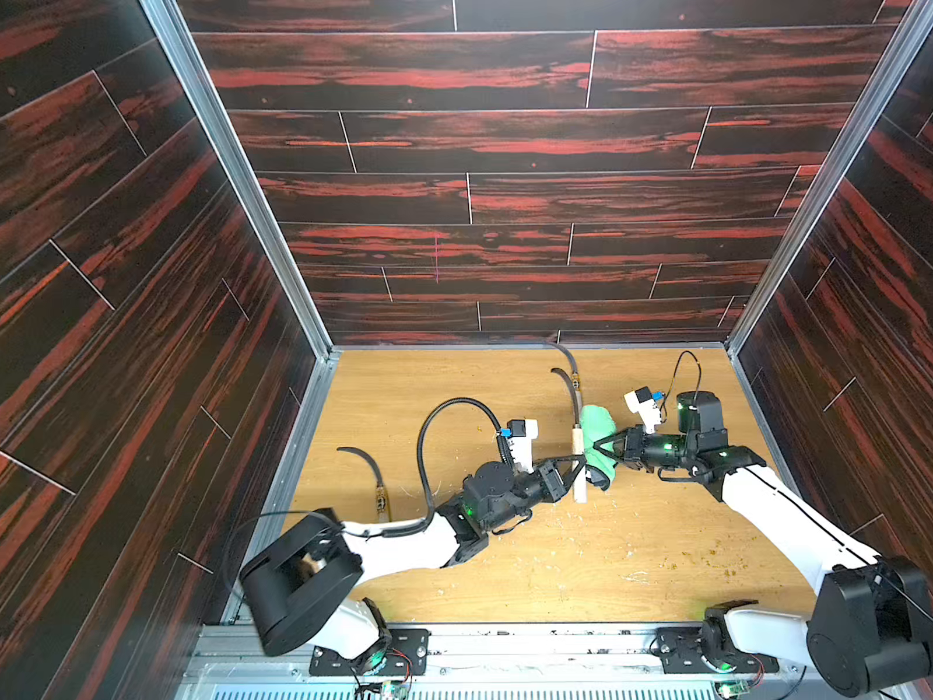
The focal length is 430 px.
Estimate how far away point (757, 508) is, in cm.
54.6
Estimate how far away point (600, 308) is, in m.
1.136
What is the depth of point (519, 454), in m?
0.709
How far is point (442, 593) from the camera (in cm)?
82.0
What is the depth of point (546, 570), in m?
0.844
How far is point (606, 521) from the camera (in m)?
0.906
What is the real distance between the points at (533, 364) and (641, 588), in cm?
60.8
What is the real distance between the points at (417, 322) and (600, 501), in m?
0.675
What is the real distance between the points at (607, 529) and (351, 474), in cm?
58.1
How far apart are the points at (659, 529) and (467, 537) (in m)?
0.471
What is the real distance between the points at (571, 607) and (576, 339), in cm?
71.8
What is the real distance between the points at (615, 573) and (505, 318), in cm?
68.0
